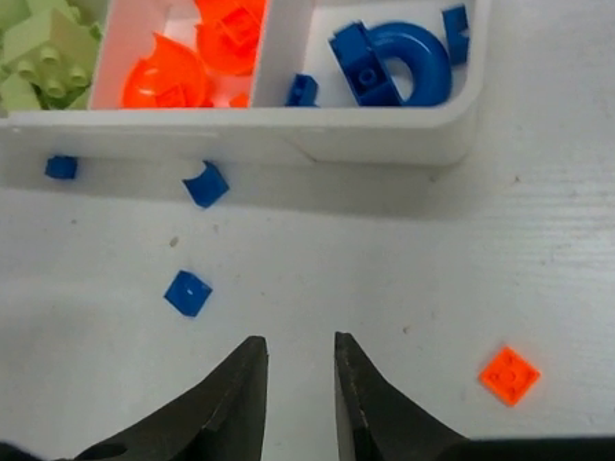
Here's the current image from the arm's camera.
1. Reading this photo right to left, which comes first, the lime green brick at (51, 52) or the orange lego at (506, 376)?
the orange lego
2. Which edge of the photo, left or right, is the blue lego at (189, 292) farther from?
right
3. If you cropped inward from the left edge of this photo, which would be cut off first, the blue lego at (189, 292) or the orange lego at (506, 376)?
the blue lego
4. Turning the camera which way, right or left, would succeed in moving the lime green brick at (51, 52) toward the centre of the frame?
left
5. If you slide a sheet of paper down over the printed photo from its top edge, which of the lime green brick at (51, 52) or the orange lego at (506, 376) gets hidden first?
the lime green brick
